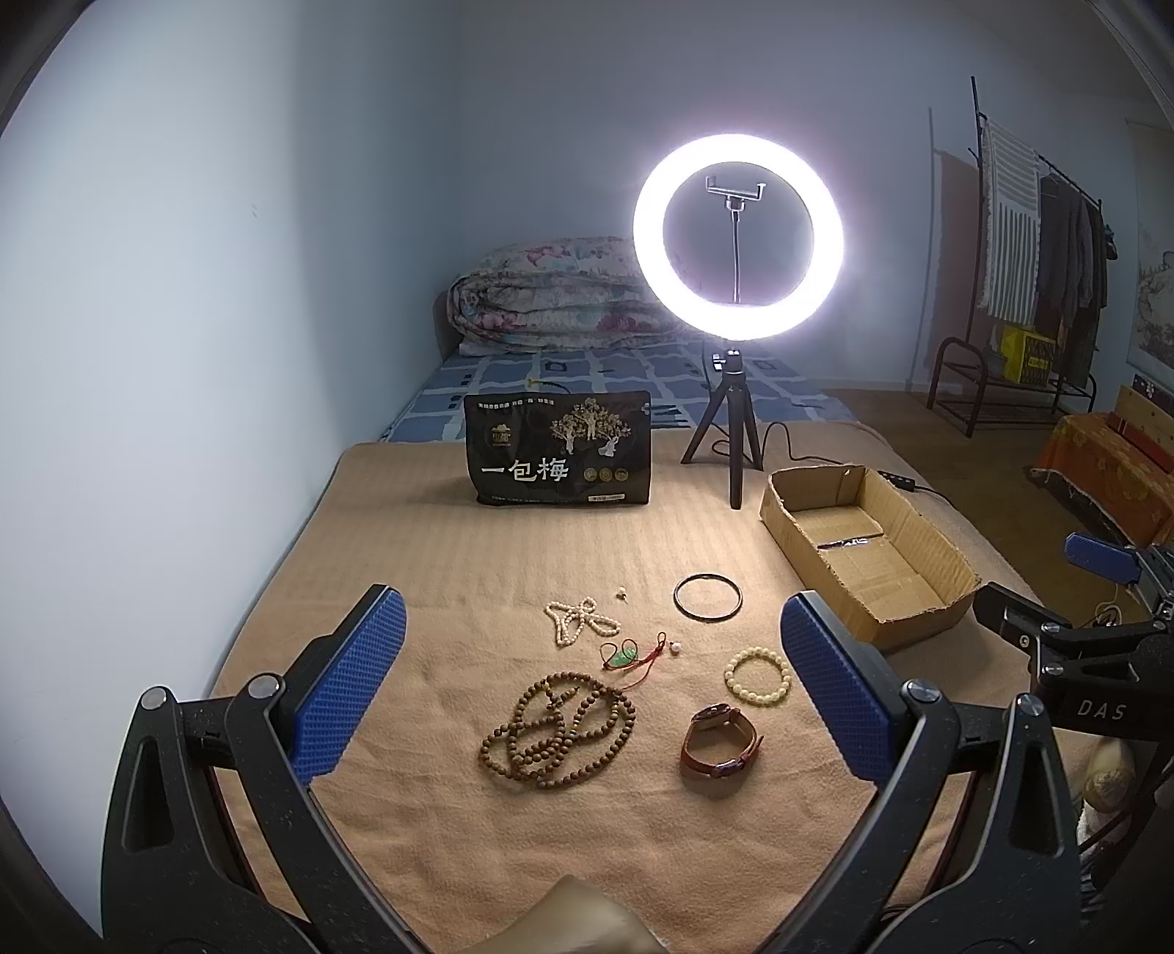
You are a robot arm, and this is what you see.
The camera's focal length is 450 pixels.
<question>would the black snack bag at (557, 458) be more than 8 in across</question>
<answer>no</answer>
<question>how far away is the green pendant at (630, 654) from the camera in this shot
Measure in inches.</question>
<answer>14.7 in</answer>
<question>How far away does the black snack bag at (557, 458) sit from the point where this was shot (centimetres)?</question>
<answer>56.8 cm</answer>
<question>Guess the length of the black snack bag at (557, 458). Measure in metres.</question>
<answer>0.235 m</answer>
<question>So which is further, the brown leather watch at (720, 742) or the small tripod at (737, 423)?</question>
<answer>the small tripod</answer>
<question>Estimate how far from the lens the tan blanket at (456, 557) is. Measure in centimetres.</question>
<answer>49.7 cm</answer>
